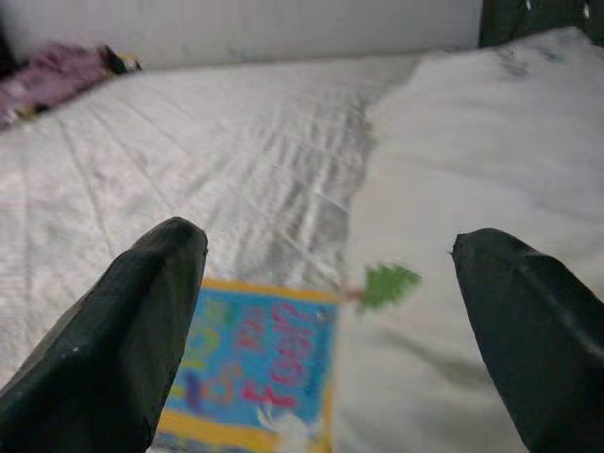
range the book near (264,377) to the point at (437,170) ... 22.2 centimeters
depth order the point at (437,170) vs the point at (235,271) - farther ... the point at (235,271)
farther from camera (the book near (264,377) vs the point at (201,136)) ... the point at (201,136)
which nearer the point at (562,332) vs the point at (242,367) ... the point at (562,332)
closer to camera (the point at (226,291) vs the point at (224,209)) ... the point at (226,291)
Euclidean distance the point at (562,332) to the point at (242,367) ... 31.0 centimeters
d(the point at (226,291), the point at (224,209)) ... 17.8 centimeters
true distance the point at (201,136) to the point at (235,271) ... 47.9 centimeters
